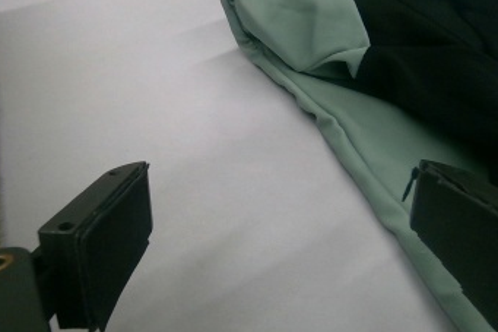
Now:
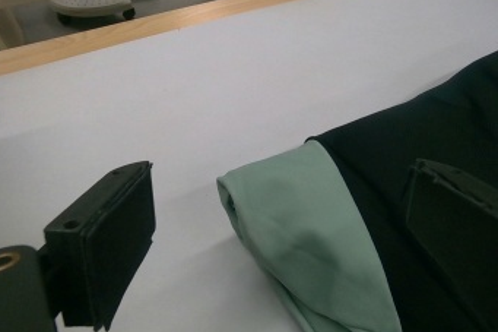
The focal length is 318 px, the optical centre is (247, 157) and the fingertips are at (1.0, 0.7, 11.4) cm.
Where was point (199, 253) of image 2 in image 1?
[204, 61]
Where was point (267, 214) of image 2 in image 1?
out of view
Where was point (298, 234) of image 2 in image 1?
out of view
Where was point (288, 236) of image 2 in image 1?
out of view
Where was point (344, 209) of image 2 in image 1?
out of view
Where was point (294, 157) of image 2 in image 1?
out of view
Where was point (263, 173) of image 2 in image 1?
out of view
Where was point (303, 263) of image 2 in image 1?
[287, 20]
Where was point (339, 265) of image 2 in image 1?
[318, 8]
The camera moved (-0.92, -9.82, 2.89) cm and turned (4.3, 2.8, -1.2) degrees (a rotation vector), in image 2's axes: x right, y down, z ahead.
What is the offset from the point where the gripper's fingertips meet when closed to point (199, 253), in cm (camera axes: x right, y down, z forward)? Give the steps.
In image 1: (204, 61)
Lens distortion: small
Corrected for the turn = (204, 61) rotated by (-4.3, -2.8, 1.2) degrees = (191, 85)
Disparity in y = 85 − 253 = -168 px
Pixels from centre = 85 − 157 = -72 px
Depth = (focal length × move down − pixels from centre × move ahead) ÷ disparity = (318 × (-9.82) − (-72) × 2.89) ÷ (-168) = (-3122.76 − (-208.08)) ÷ (-168) = -2914.68 ÷ (-168) = 17.3 cm
Right of the camera = (x − centre x) × depth ÷ focal length = (199 − 247) × 17.3 ÷ 318 = -2.6 cm
Down from the camera = (y − centre y) × depth ÷ focal length = (253 − 157) × 17.3 ÷ 318 = 5.2 cm
From the fingertips = (right, down, depth) − fingertips = (-2.6, 5.2, 17.3) − (1.0, 0.7, 11.4) = (-3.6, 4.5, 5.9) cm
Between the fingers? no
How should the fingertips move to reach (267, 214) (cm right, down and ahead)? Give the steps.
In image 1: out of view, so can't triangulate
Estimated depth ≈ 13.6 cm
Right of the camera = (x − centre x) × depth ÷ focal length = (267 − 247) × 13.6 ÷ 318 = 0.9 cm
Down from the camera = (y − centre y) × depth ÷ focal length = (214 − 157) × 13.6 ÷ 318 = 2.4 cm
From the fingertips = (right, down, depth) − fingertips = (0.9, 2.4, 13.6) − (1.0, 0.7, 11.4) = (-0.1, 1.7, 2.2) cm
Between the fingers? no
